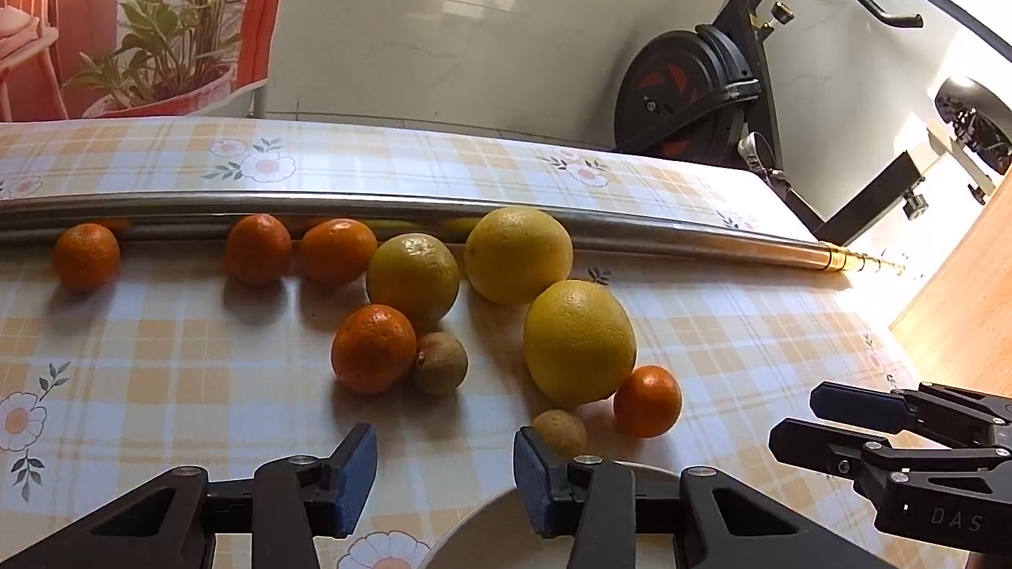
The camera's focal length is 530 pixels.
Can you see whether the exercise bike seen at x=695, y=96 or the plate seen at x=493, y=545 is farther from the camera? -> the exercise bike
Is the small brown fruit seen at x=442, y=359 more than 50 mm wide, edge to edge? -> no
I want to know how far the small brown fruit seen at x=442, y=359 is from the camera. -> 233 mm
